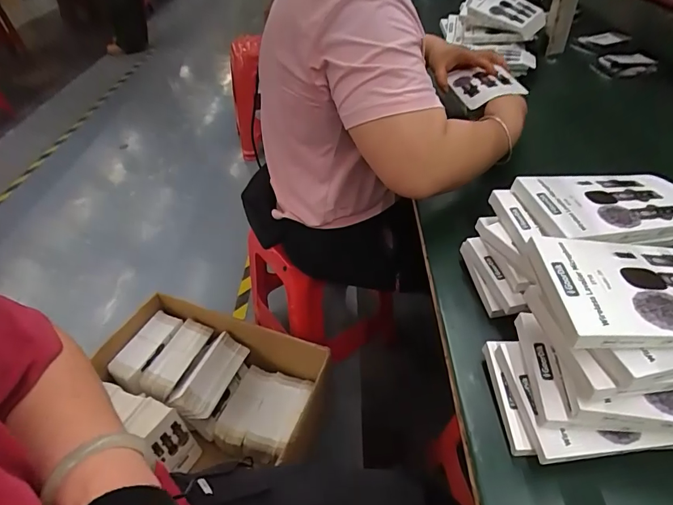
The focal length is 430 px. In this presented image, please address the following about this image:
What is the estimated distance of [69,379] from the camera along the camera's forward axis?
13.04 inches

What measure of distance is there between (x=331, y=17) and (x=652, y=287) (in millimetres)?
472

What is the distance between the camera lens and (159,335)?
1.149 m

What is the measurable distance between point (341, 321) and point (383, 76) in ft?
3.275

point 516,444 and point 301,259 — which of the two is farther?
point 301,259

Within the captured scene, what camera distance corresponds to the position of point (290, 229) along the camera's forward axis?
0.868 metres

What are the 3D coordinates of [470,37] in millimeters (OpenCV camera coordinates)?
(340, -548, 1100)

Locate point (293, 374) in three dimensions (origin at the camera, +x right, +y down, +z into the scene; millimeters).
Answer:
(-115, 324, 1133)

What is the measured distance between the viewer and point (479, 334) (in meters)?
0.470

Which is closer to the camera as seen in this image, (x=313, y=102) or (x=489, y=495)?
(x=489, y=495)

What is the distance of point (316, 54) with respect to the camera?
60.2cm

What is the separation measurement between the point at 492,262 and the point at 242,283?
1218 millimetres

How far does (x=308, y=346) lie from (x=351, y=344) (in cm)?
16.4

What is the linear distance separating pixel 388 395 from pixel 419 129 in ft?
3.646

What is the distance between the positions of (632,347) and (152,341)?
3.632 ft

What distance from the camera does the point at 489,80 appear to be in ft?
2.540

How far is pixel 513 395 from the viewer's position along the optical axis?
1.281ft

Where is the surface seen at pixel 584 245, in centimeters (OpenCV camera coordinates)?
(20.2, -0.5, 35.8)

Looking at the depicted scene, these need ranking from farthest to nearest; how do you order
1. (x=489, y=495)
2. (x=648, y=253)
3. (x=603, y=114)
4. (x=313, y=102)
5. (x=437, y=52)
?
(x=603, y=114), (x=437, y=52), (x=313, y=102), (x=489, y=495), (x=648, y=253)

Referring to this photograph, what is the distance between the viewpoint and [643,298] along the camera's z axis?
310mm

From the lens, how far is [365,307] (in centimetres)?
138.7

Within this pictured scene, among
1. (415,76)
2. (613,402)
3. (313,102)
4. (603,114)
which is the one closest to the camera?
(613,402)

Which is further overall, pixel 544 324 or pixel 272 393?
pixel 272 393
